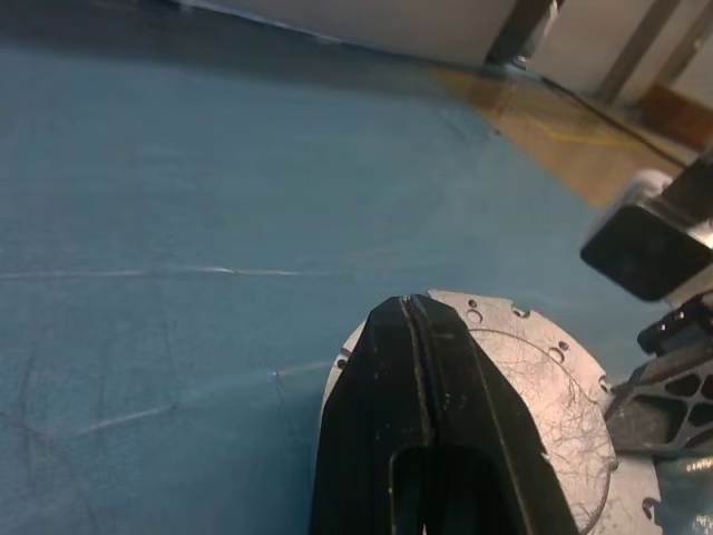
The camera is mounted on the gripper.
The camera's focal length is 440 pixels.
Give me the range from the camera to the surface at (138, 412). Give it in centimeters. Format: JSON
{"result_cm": 14.9}
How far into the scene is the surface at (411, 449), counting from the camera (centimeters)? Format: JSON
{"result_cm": 5.8}
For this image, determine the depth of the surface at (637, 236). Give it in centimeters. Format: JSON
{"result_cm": 16.6}
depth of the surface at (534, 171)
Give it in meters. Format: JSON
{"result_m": 0.484}
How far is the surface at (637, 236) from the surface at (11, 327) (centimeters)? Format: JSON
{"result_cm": 23.5}
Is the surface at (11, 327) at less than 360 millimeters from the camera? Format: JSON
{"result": true}
